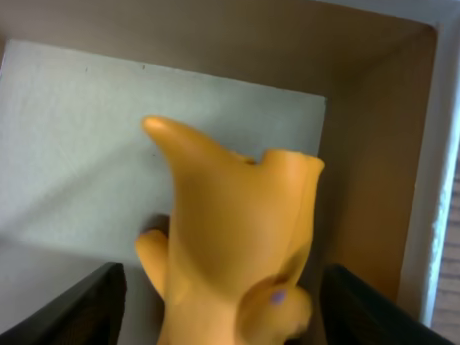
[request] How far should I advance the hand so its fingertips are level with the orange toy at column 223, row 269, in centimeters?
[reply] 1.3 centimeters
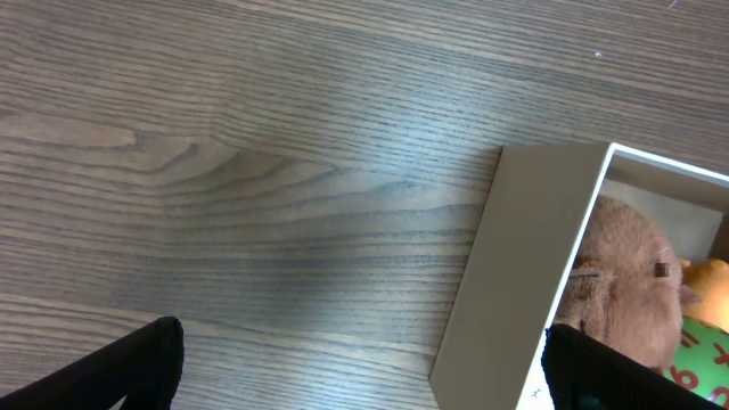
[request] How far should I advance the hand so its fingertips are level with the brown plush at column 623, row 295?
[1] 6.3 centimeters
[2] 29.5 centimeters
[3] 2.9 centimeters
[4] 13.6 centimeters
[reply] [1]
